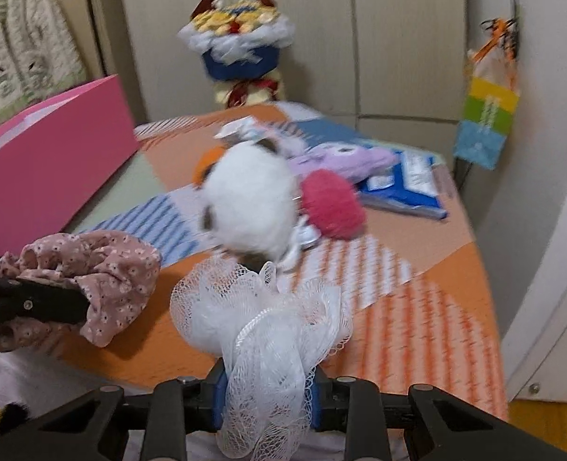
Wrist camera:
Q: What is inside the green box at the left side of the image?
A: The box at the left side is pink, not green, and its contents are not visible.
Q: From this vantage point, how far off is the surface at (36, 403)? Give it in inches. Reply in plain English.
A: That's 6.1 in.
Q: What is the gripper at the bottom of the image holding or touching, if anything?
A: A white mesh bath pouf
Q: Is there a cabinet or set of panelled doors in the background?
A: Yes, there is.
